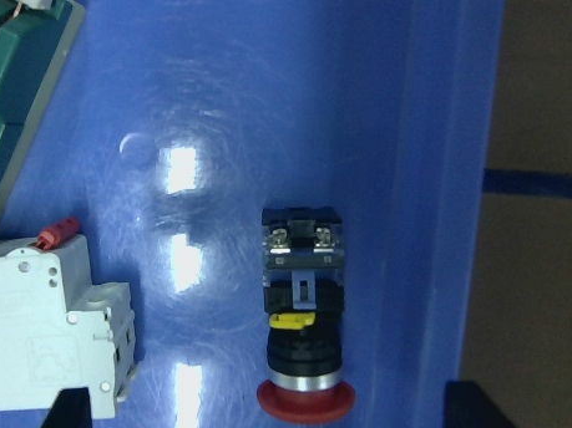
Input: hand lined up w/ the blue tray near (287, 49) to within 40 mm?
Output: No
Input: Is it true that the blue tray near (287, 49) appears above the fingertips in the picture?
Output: Yes
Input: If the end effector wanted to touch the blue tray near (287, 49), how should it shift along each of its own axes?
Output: 15 mm to the right; 106 mm up; 88 mm forward
